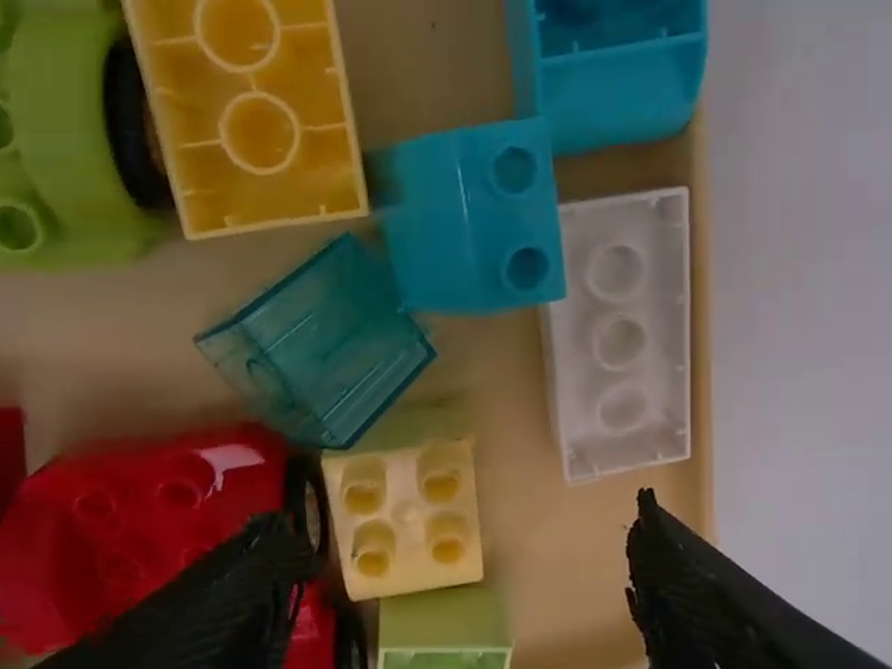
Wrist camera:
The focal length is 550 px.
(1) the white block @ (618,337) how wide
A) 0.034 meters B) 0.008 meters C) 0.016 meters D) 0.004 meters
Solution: A
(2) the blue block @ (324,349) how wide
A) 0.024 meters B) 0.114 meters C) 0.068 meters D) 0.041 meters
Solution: D
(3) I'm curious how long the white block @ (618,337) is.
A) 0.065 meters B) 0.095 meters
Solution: A
